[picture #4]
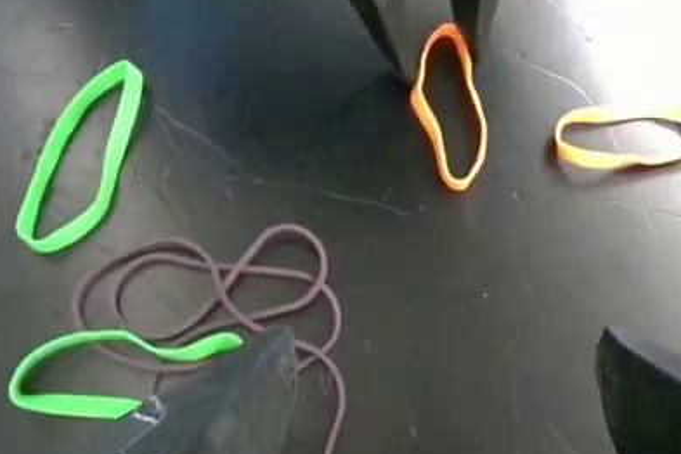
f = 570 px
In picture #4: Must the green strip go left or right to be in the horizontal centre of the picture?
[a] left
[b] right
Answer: [b] right
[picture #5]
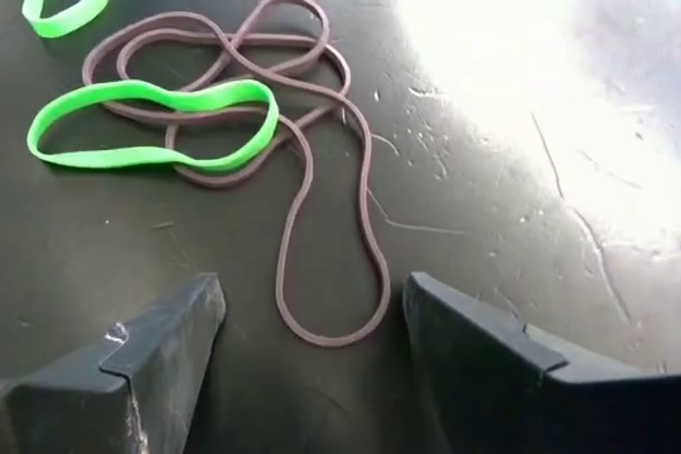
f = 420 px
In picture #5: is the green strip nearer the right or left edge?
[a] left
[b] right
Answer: [a] left
